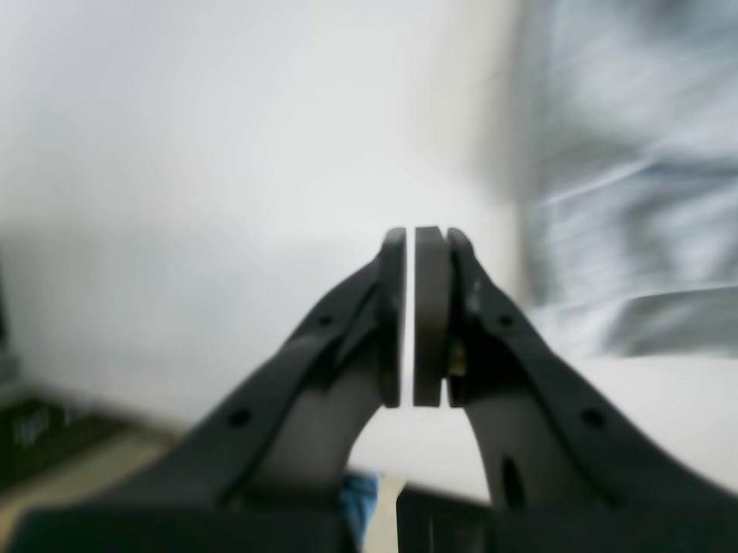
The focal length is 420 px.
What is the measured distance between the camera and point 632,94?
139mm

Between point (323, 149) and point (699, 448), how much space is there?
21.5cm

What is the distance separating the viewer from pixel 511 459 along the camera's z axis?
74mm

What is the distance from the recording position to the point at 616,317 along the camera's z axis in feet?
0.507

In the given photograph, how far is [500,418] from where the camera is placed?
0.255ft

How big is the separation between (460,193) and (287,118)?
10.8 cm

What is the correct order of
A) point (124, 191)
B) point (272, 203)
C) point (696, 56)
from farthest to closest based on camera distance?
point (124, 191), point (272, 203), point (696, 56)

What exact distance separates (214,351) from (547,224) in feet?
0.796

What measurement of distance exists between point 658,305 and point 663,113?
0.070m

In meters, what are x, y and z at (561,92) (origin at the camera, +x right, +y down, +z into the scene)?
(0.073, -0.070, 0.151)

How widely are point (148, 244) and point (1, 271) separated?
26.8 centimetres

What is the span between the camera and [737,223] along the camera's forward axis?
127 mm

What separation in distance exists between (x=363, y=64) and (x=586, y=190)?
0.388 feet

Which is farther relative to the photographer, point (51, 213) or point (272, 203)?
point (51, 213)

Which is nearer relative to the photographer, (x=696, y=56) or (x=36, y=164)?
(x=696, y=56)

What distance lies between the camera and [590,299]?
0.159 metres

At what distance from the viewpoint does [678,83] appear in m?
0.131

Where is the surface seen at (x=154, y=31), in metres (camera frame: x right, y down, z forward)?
(-0.135, -0.156, 0.284)

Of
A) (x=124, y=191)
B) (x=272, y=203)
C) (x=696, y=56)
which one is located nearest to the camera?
(x=696, y=56)

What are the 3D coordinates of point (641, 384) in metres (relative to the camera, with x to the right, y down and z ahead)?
(0.109, 0.043, 0.154)

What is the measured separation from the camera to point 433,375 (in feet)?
0.301

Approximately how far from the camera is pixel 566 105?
151mm
